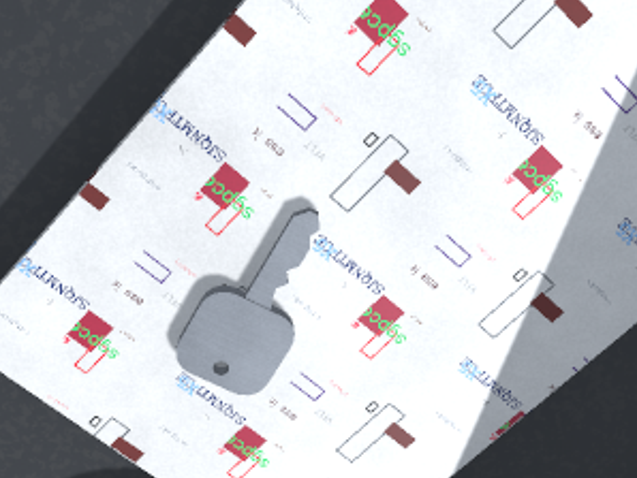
From the camera's viewpoint, the closer of the point at column 146, row 150 and the point at column 400, row 474 is the point at column 146, row 150.
The camera is separated from the key at column 246, row 319 by 18.5 centimetres.
The direct distance between the point at column 503, row 312 and the book at column 445, row 165 works out to 4.1 centimetres.
The estimated distance from the key at column 246, row 319 to the point at column 400, row 474 is 6.4 centimetres.
Along the camera's viewing axis, the book at column 445, row 165 is 17.7 centimetres out.
From the lens, the point at column 69, row 33 is about 17.0 centimetres away.
In camera coordinates, the point at column 503, row 312 has a depth of 19.3 centimetres.
Of the point at column 452, row 461 and the point at column 550, row 201, nearest the camera position is the point at column 550, row 201.
